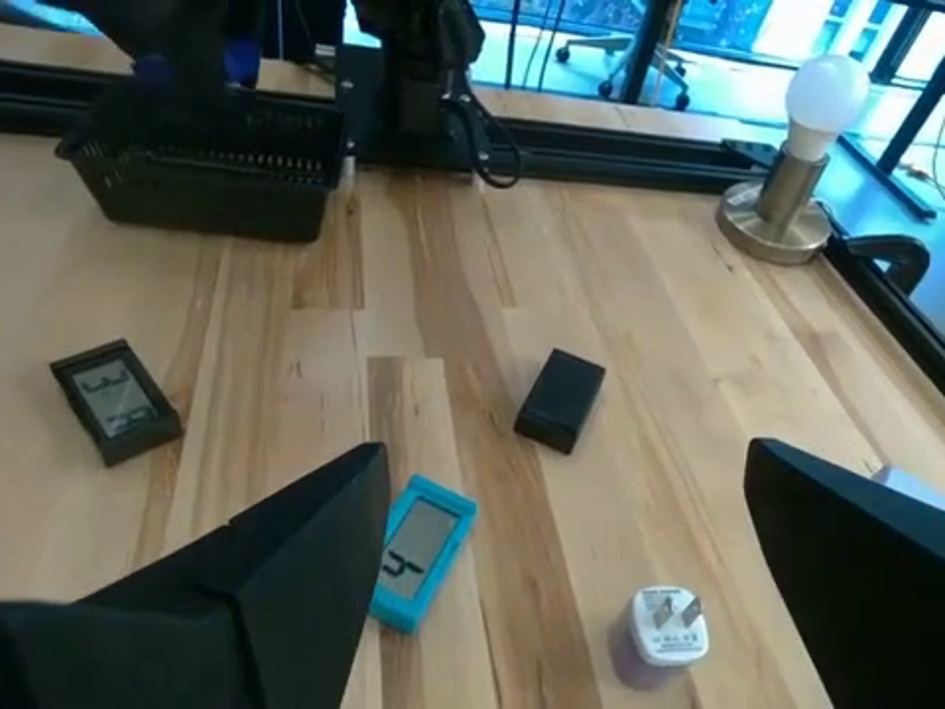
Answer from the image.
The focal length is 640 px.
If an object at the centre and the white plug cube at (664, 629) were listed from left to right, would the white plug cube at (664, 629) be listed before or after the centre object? after
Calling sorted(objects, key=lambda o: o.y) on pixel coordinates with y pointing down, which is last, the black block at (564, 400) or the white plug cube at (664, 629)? the white plug cube
